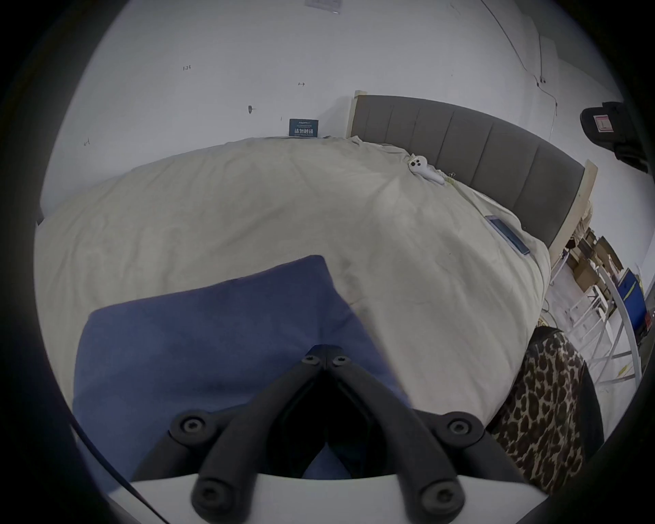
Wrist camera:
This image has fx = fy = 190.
distance camera to point <299, 327> (cm): 13.9
point <242, 187> depth (from camera) (cm): 32.2
direct distance point <233, 269>–point <299, 327> (cm): 9.6
Euclidean point <242, 187>–point <191, 382> (cm): 32.6
